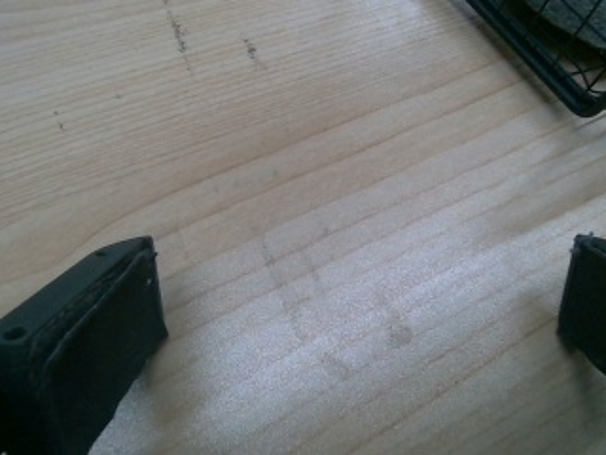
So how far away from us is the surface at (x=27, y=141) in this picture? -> The surface at (x=27, y=141) appears at a camera distance of 0.123 m.
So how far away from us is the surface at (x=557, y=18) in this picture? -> The surface at (x=557, y=18) appears at a camera distance of 0.125 m.
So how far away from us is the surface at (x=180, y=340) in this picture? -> The surface at (x=180, y=340) appears at a camera distance of 0.096 m.
